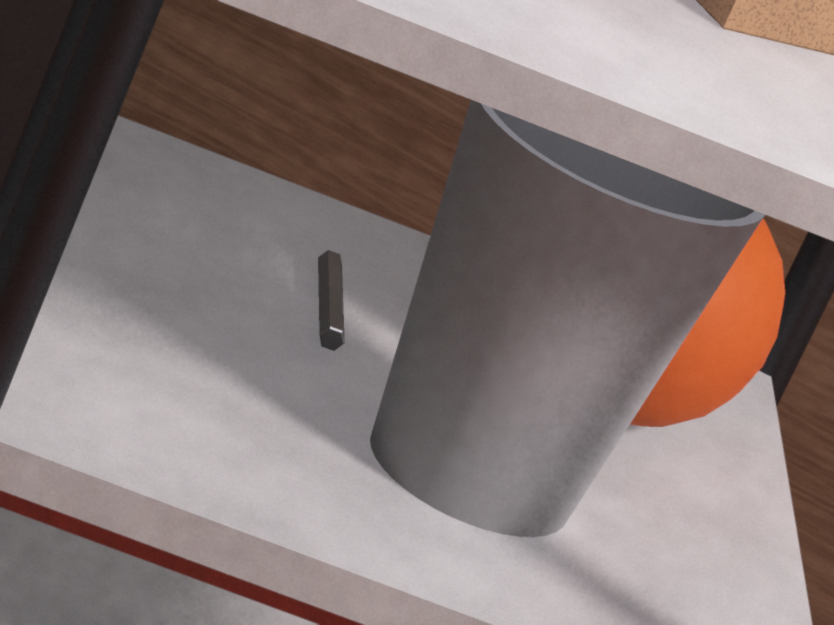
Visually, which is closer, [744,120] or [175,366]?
[744,120]

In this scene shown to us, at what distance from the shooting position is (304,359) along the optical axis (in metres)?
1.033

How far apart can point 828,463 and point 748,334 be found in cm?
259.5

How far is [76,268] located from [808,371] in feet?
8.606

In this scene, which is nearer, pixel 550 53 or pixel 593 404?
pixel 550 53

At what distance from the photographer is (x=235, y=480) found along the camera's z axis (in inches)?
37.40

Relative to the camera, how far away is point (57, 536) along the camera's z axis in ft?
3.908

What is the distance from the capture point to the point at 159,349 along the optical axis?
1.002 meters

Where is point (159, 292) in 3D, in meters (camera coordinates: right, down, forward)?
(-0.072, -0.006, 1.035)

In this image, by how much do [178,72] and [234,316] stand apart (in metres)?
2.748

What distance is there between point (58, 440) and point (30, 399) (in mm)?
19

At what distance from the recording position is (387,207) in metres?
3.724

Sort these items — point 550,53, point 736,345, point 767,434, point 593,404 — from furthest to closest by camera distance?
point 767,434, point 736,345, point 593,404, point 550,53

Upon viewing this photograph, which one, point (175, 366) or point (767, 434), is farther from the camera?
point (767, 434)

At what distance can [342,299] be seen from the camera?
1069mm

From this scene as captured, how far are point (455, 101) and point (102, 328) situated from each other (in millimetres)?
2682

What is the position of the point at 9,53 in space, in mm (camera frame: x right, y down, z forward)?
(-359, -229, 3274)

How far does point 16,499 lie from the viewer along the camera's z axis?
11.936 feet

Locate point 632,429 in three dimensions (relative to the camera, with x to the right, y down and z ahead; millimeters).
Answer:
(63, 34, 1081)

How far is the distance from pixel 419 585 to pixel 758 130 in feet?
0.474

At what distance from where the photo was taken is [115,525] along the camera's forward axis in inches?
36.46

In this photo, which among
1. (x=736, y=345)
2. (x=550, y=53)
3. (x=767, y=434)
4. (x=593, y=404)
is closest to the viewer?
(x=550, y=53)

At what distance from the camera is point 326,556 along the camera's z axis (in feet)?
3.058
